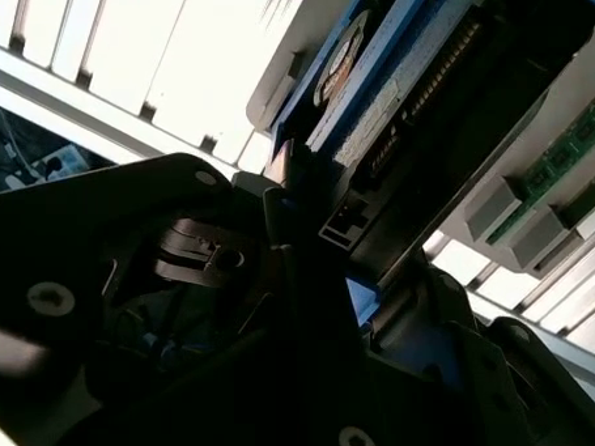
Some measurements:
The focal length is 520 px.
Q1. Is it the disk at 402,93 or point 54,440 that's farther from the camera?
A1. Looks like the disk at 402,93.

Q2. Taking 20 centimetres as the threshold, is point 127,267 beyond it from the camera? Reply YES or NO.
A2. NO

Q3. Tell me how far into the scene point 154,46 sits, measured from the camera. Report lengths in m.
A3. It's 0.285 metres away.

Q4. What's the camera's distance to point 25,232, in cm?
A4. The depth is 7.6 centimetres.

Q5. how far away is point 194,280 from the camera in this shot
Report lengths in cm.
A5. It's about 10.6 centimetres away.

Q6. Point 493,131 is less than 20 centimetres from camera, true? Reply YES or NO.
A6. YES

